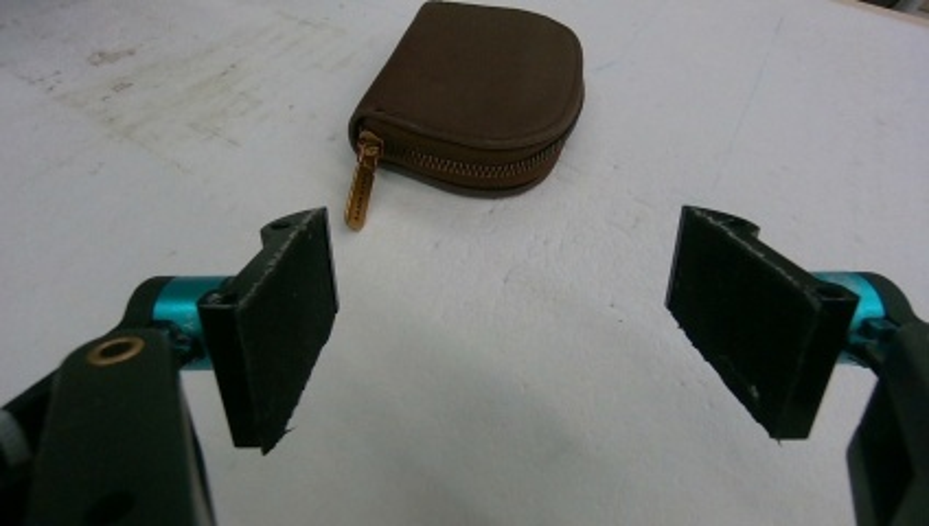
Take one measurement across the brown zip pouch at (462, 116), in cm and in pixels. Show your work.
Physical span ≈ 8.7 cm
Edges: (353, 116), (577, 116)
Span in pixels = 577 - 353 = 224 px
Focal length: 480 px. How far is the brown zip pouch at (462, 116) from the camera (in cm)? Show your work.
Distance = focal length * physical span / span in pixels = 480 * 8.7 / 224 = 18.6 cm
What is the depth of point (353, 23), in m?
0.27
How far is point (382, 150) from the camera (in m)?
0.19
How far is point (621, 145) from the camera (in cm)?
21.7
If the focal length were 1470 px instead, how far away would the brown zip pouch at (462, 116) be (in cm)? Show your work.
Distance = focal length * physical span / span in pixels = 1470 * 8.7 / 224 = 57.1 cm
